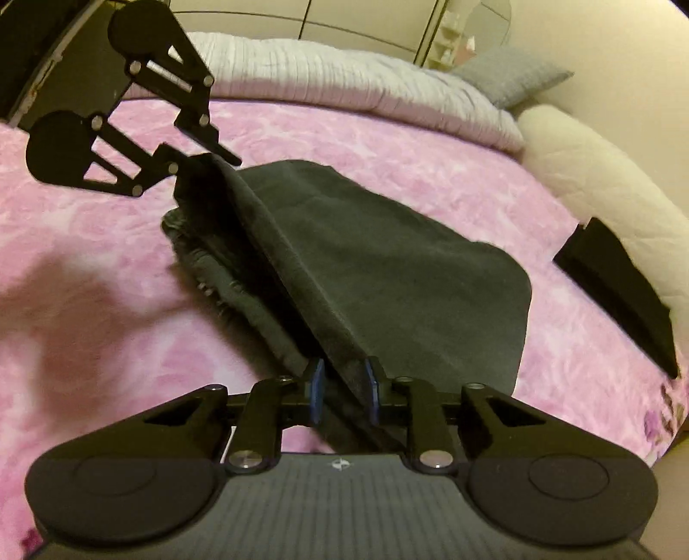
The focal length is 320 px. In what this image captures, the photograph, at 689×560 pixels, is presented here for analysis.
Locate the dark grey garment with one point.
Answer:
(388, 267)

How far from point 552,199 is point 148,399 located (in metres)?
1.000

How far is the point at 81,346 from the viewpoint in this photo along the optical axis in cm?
18.3

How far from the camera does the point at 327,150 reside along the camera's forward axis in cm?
52.4

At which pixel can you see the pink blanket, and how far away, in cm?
[388,142], 63.5 cm

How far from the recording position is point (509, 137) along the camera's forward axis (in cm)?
87.9

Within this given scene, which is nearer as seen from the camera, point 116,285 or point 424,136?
point 116,285

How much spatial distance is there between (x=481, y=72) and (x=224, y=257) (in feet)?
4.294

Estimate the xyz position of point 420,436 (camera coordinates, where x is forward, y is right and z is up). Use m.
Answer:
(0.063, 0.018, -0.033)

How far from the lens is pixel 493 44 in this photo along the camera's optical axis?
1.145 meters

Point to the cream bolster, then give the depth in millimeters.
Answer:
(603,181), 672 millimeters

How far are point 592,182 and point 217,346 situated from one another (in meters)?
1.060

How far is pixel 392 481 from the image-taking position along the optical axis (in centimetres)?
4.9

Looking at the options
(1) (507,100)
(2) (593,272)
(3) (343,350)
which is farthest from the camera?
(1) (507,100)

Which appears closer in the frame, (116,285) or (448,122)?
(116,285)

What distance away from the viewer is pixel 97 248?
0.819 ft

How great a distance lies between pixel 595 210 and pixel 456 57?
1.368 metres

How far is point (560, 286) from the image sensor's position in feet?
1.356

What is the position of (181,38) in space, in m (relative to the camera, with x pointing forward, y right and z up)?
(0.144, -0.109, 0.170)

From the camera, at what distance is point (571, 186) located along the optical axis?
771 millimetres
